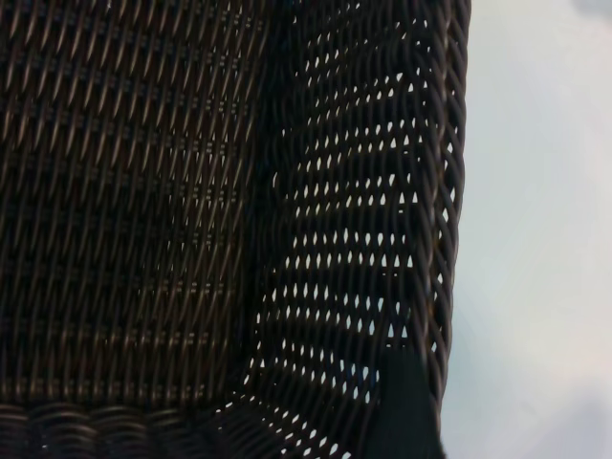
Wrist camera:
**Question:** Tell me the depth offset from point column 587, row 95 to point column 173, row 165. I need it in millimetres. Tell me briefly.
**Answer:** -89 mm.

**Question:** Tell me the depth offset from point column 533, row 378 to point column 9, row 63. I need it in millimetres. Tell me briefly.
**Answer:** -90 mm.

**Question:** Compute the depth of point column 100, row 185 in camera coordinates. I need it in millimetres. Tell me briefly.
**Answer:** Around 224 mm.

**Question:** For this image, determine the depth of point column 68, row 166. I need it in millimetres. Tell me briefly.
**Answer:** 219 mm from the camera.

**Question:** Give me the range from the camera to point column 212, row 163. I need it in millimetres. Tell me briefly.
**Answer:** Looks like 246 mm.

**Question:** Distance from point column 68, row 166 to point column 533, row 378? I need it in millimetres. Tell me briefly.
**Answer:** I get 282 mm.

